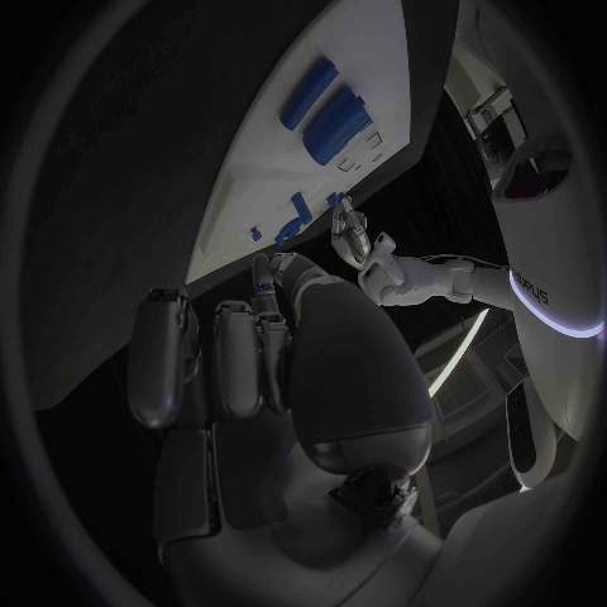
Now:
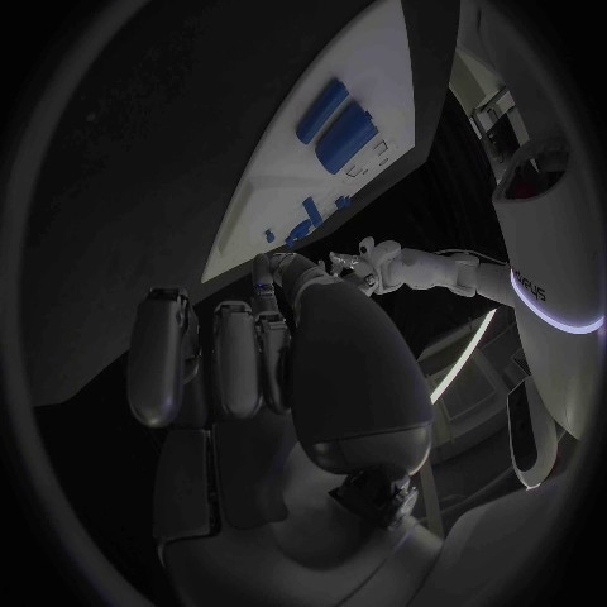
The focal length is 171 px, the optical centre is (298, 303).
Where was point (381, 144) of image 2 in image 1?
[375, 136]
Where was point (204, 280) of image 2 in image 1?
[188, 280]
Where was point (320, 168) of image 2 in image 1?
[308, 159]
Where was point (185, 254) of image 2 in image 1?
[165, 254]
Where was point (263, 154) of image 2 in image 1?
[244, 142]
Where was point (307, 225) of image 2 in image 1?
[298, 224]
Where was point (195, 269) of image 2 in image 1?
[179, 270]
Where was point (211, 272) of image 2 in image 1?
[196, 272]
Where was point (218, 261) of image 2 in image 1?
[201, 260]
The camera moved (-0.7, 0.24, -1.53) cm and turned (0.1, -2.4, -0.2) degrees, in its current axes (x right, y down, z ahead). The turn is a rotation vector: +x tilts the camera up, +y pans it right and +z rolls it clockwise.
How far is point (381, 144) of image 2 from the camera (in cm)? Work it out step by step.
Match in image 1: (375, 136)
Lens distortion: too large to triangulate
Depth ≈ 16.7 cm
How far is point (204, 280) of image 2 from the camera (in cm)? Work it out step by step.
Match in image 1: (188, 280)
Lens distortion: too large to triangulate
Depth ≈ 27.2 cm
